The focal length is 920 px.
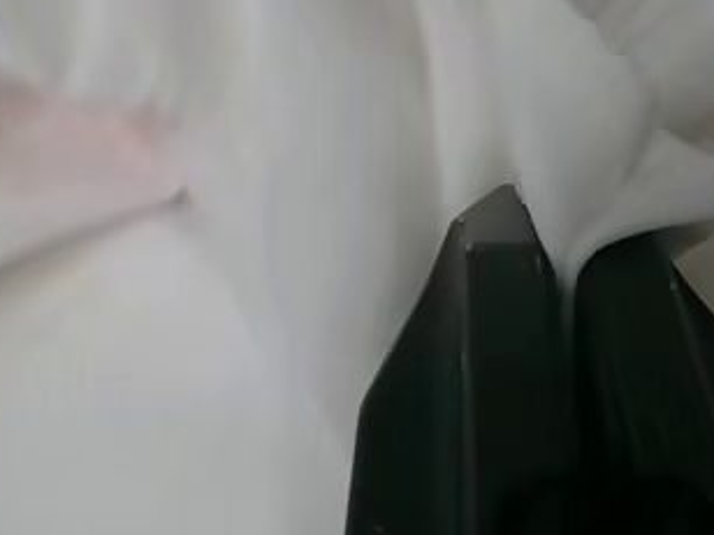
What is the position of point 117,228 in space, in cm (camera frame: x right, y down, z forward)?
(-3.0, -0.5, 11.8)

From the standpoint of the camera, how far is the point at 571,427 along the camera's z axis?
0.203 ft

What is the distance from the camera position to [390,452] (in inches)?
2.52

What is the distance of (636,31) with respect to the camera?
0.317 ft

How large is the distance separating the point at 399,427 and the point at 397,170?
0.113 ft

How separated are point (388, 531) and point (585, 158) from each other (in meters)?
0.037

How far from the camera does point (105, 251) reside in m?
0.120

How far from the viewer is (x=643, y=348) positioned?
65 mm

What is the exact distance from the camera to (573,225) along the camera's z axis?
0.075 metres

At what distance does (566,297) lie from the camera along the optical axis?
7.1 centimetres

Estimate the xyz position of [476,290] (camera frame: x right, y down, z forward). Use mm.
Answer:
(9, 2, 70)

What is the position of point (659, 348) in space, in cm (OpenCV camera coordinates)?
(2.2, 0.6, 6.5)

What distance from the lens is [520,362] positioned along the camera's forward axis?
65mm

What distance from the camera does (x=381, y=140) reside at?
0.306 ft
